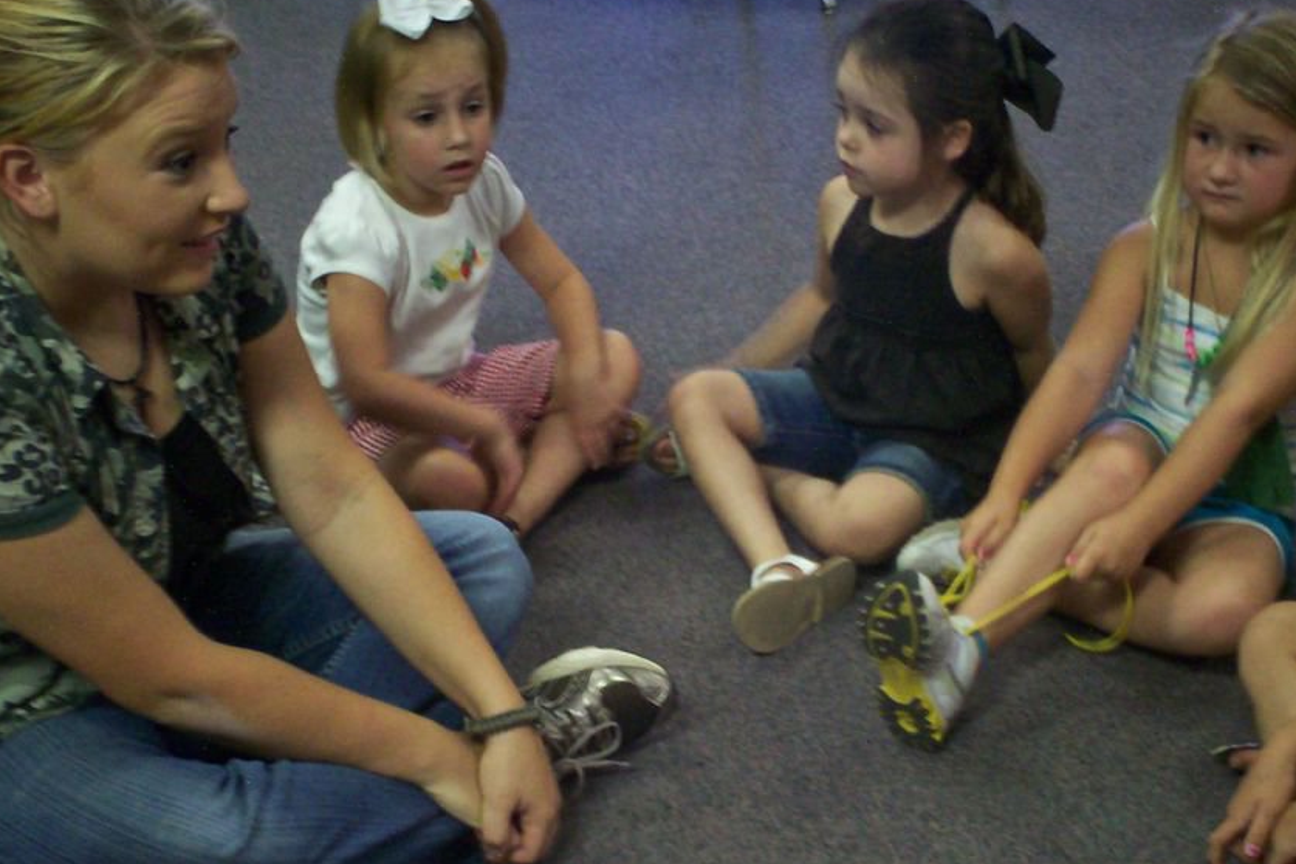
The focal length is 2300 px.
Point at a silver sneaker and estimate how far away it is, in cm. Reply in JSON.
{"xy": [596, 705], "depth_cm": 222.3}
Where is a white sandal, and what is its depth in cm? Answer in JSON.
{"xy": [790, 600], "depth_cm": 239.1}
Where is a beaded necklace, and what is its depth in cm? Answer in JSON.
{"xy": [1189, 329], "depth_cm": 238.2}
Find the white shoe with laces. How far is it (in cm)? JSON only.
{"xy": [918, 658], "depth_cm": 222.0}
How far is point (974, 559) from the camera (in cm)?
236.0
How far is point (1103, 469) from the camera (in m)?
2.38
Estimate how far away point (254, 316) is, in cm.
206.7
